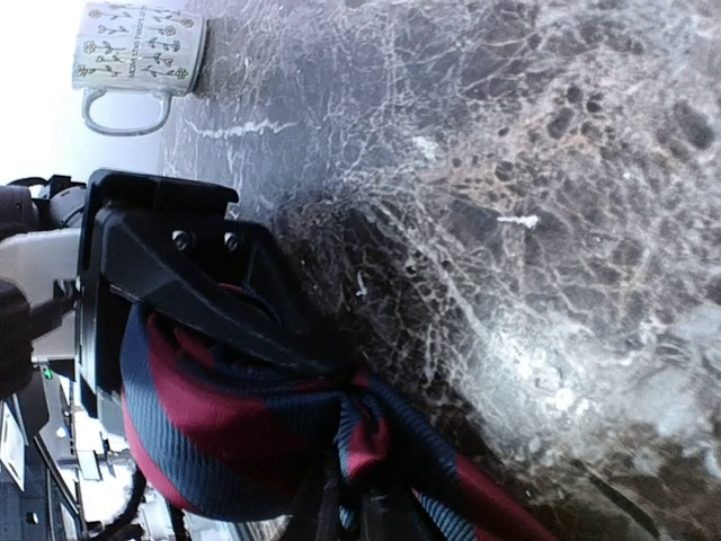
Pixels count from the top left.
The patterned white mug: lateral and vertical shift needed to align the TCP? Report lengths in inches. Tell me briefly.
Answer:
Shift 6.9 in to the left and 5.7 in up.
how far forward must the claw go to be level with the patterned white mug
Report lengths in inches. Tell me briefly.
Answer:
The patterned white mug is 9.9 in ahead.
